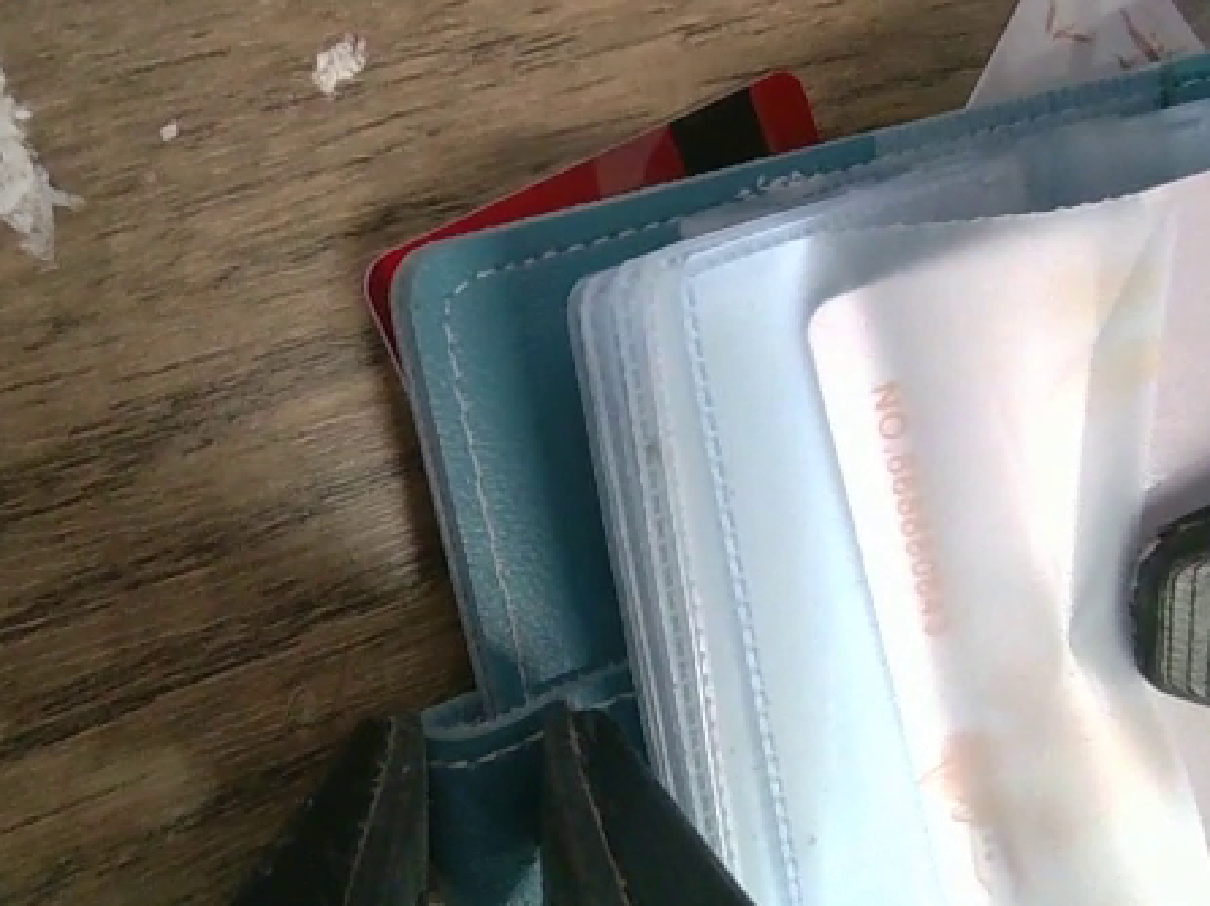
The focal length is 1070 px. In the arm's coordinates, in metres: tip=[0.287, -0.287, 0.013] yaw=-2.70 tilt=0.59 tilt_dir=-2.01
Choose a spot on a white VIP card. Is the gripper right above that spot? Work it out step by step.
White VIP card: at (1097, 14)
Going straight down, the gripper lands at: (484, 776)
Offset right in the picture ≈ 0.089 m
Offset up in the picture ≈ 0.078 m
Picture right, in the arm's axes = (cos(yaw), sin(yaw)) = (cos(-2.70), sin(-2.70)) = (-0.904, -0.427)
Picture up, in the arm's axes = (-sin(yaw), cos(yaw)) = (0.427, -0.904)
Move = offset right × picture right + offset up × picture up = 0.089 × (-0.904, -0.427) + 0.078 × (0.427, -0.904) = (-0.047, -0.109) m
Goal = tip + move = (0.287, -0.287) + (-0.047, -0.109) = (0.240, -0.396) m
Length of the move = √((-0.047)² + (-0.109)²) = 0.119 m
Lined up (within 0.02 m)? 0.119 ≥ 0.02, so no
